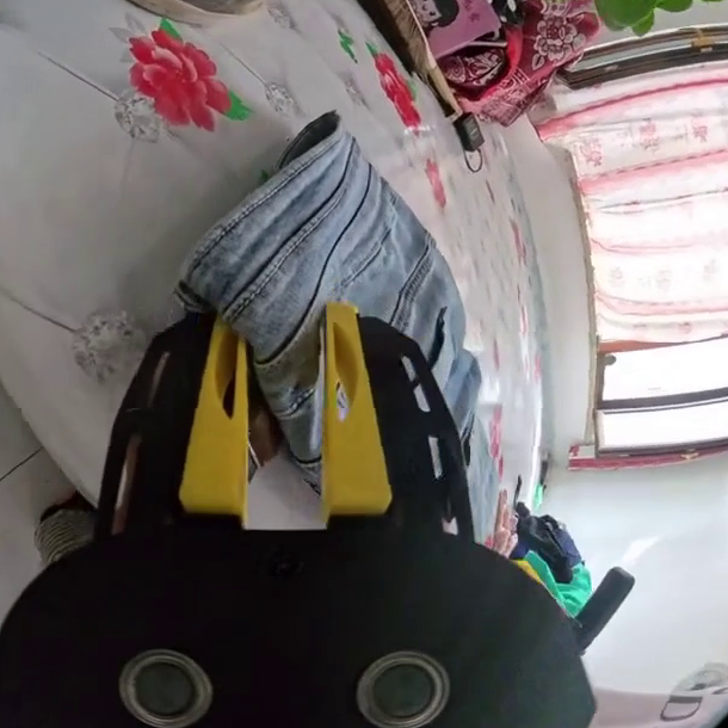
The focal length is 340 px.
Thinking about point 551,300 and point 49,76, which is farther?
point 551,300

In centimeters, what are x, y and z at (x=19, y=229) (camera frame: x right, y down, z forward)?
(-17.3, -6.1, 10.0)

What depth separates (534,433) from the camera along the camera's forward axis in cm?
230.2

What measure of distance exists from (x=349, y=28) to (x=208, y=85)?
0.419 m

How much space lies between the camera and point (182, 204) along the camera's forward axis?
0.181 meters

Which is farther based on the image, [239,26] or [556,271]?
[556,271]

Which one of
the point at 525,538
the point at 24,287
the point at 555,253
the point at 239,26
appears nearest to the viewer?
the point at 24,287

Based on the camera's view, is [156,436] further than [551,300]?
No

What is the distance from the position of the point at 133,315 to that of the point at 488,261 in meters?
1.081

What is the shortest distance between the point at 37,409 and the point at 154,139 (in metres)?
0.186

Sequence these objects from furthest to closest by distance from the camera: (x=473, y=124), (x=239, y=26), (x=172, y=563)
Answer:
1. (x=473, y=124)
2. (x=239, y=26)
3. (x=172, y=563)

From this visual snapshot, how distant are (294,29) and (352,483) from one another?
49.4 cm

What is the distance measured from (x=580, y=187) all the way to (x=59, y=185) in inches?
103.31

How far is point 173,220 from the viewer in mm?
176

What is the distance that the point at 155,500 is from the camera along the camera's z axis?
5.8cm

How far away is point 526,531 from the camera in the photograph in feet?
4.511

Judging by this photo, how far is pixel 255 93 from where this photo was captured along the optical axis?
0.778ft

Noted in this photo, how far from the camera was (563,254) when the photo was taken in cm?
221.9

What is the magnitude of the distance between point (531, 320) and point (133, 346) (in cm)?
232.5

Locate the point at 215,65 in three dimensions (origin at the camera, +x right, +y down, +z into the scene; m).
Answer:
(-0.119, -0.257, 0.194)

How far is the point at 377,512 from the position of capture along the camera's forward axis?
2.73 inches

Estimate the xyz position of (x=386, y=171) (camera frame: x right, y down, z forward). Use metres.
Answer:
(0.042, -0.277, 0.442)

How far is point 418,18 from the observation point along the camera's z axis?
57.9 centimetres
